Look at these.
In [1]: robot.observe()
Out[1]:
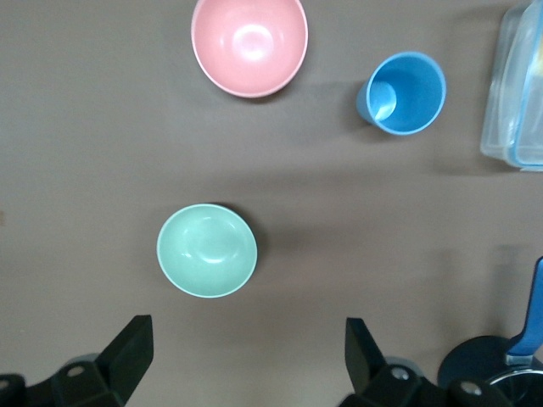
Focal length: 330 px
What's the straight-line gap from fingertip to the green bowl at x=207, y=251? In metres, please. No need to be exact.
0.34 meters

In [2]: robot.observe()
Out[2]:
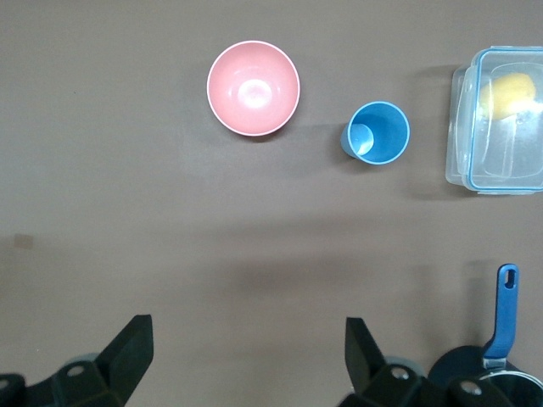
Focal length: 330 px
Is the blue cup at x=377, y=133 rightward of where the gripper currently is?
Yep

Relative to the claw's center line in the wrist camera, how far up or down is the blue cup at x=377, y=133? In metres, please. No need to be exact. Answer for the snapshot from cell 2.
Up: 0.13 meters

